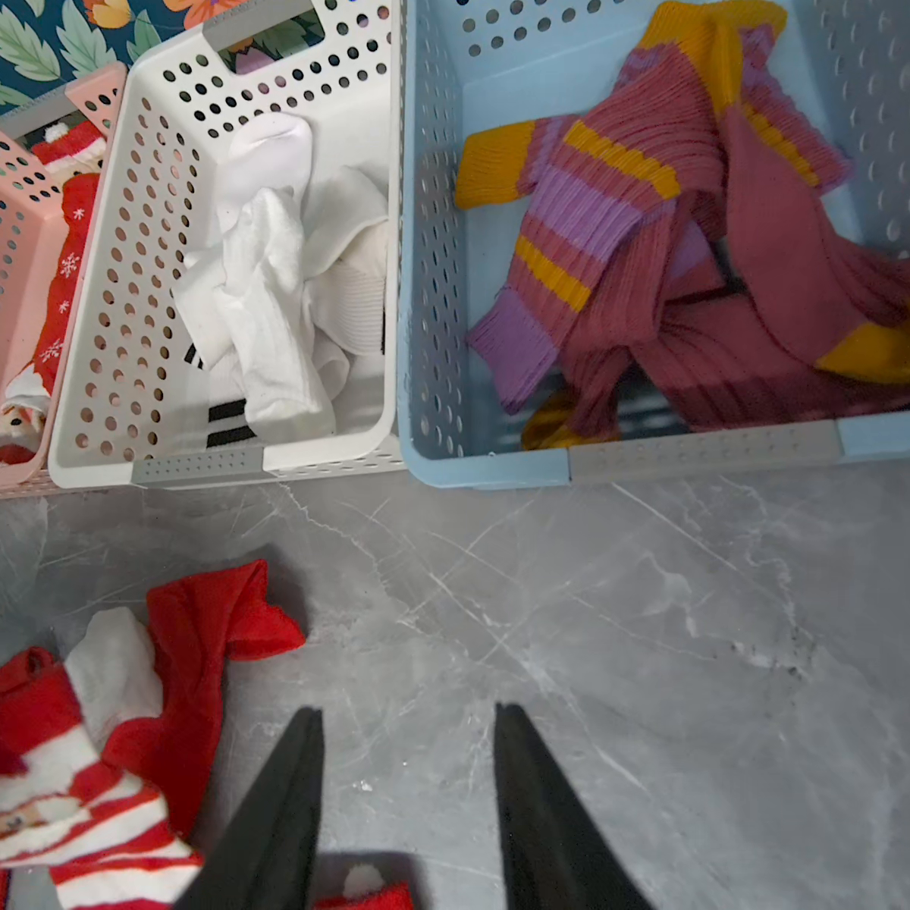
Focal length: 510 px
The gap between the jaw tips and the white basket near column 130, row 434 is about 30 cm.
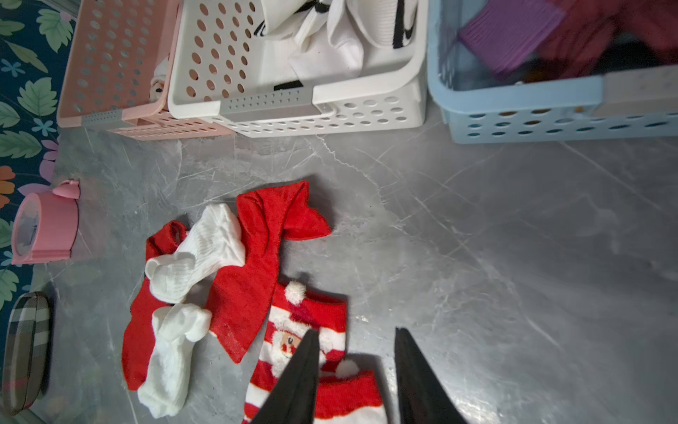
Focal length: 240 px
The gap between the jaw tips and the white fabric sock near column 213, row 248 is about 20 cm.
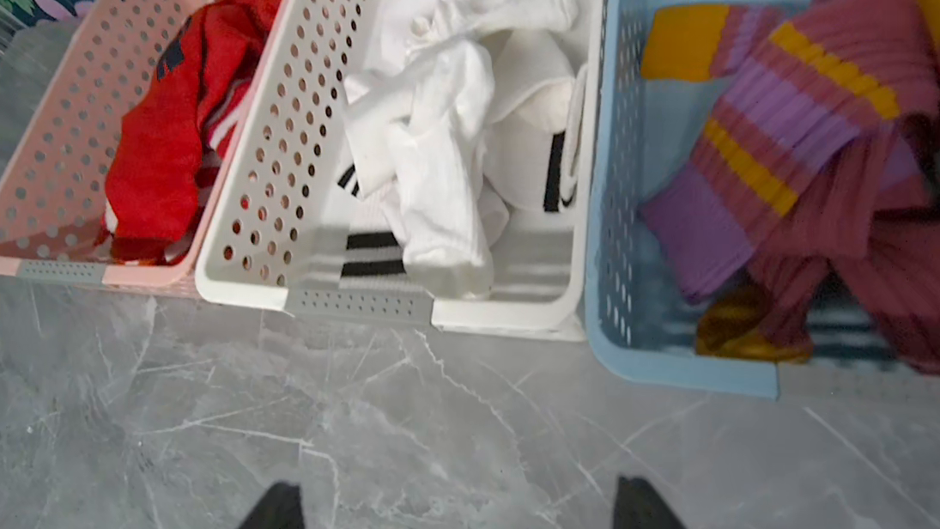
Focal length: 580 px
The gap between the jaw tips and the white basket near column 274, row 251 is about 29 cm.
